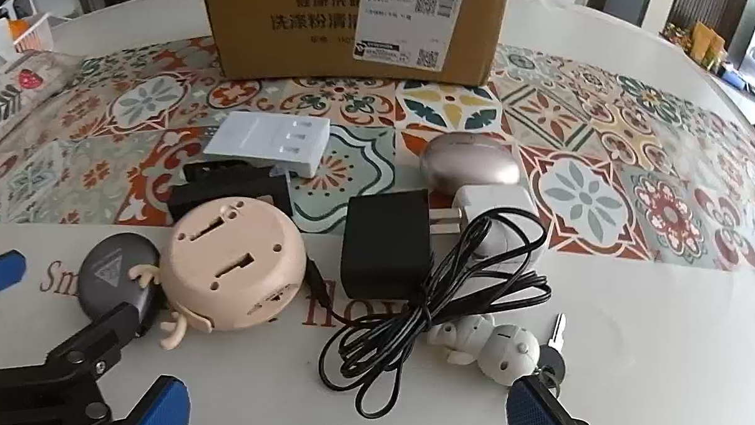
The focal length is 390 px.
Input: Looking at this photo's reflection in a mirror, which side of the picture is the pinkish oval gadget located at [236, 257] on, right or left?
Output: Right
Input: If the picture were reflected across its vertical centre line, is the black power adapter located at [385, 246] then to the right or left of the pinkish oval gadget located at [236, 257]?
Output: Left
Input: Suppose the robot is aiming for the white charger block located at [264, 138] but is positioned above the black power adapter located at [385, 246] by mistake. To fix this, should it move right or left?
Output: Left
